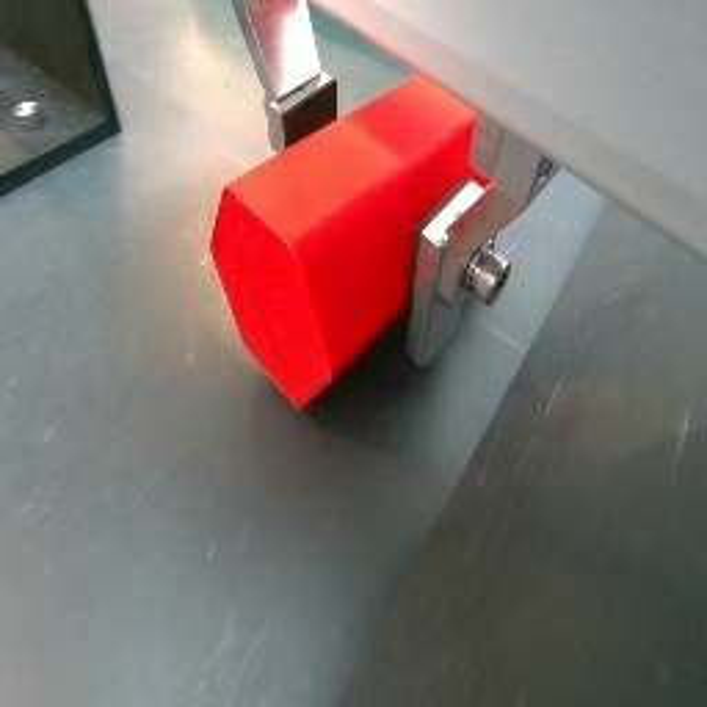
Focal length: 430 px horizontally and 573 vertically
[request] From this vantage point, how far off is pixel (357, 84)? In cm, please. Roughly is fine.
[reply] 25
[request] How much distance separates the camera from pixel (495, 175)? In cm, please. Roughly is fine.
[reply] 11
[request] Tell me how far into the scene pixel (167, 407) sits, measured from the camera. In cm, please. Roughly is fine.
[reply] 13
[request] How far is pixel (238, 255) from me, looking through this camera? In cm, please. Roughly is fine.
[reply] 13
[request] What distance separates pixel (222, 490) from the camera? In cm, please. Roughly is fine.
[reply] 12
[request] Tell me the distance from the camera to pixel (390, 487). In cm, please. Roughly is fine.
[reply] 12
[request] How far is pixel (167, 407) located from pixel (222, 490)? In cm, please. Roughly is fine.
[reply] 3
[request] Tell me the distance from the camera to pixel (318, 595). In cm, please. Roughly is fine.
[reply] 11
